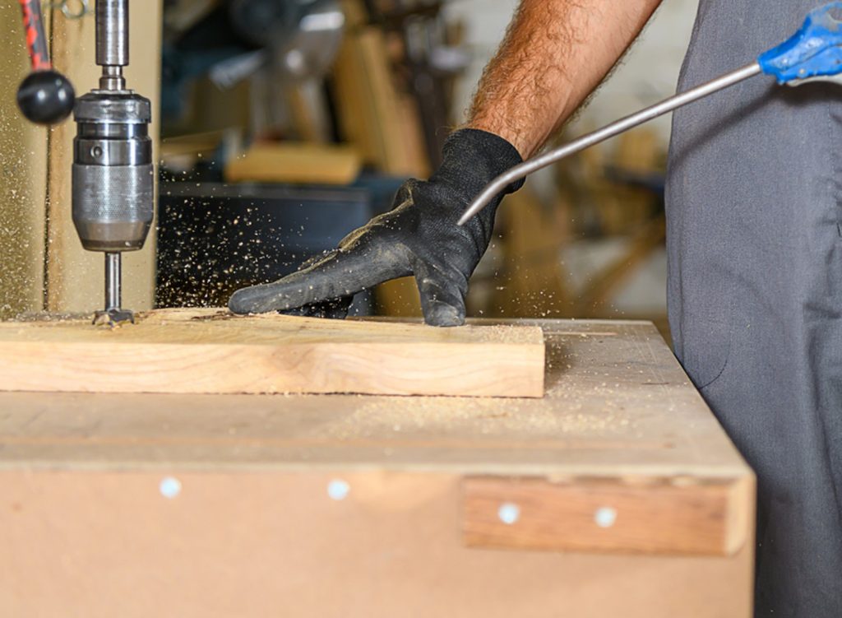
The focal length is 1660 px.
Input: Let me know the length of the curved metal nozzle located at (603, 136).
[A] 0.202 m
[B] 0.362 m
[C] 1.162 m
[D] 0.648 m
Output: [A]
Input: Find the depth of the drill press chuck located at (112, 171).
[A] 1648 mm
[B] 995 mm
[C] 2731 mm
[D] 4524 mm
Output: [B]
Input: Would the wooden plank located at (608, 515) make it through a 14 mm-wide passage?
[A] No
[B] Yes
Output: [A]
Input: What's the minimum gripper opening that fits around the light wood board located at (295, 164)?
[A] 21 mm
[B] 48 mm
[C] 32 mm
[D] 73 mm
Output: [B]
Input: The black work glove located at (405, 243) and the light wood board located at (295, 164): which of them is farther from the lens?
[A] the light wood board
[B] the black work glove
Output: [A]
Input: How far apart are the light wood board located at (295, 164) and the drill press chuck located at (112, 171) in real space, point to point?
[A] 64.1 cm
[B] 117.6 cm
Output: [B]
